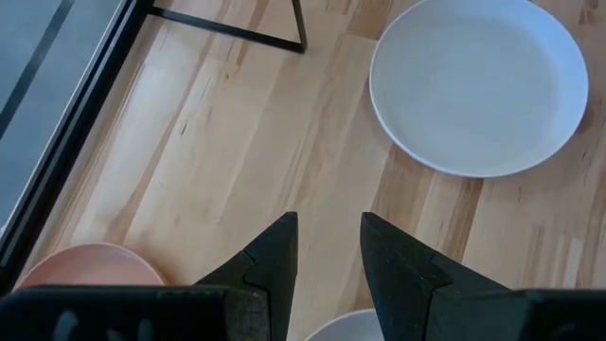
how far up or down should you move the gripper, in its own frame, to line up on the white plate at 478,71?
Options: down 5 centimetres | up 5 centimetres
up 5 centimetres
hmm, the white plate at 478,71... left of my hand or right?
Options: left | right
right
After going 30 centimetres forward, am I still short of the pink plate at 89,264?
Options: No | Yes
No
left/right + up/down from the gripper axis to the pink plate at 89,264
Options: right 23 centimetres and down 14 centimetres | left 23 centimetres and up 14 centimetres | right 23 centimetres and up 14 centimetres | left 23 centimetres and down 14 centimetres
left 23 centimetres and down 14 centimetres
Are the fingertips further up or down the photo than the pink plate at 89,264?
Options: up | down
up
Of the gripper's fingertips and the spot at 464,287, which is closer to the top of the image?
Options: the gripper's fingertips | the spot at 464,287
the gripper's fingertips
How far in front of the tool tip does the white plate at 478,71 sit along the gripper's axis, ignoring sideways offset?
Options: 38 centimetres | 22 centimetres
22 centimetres
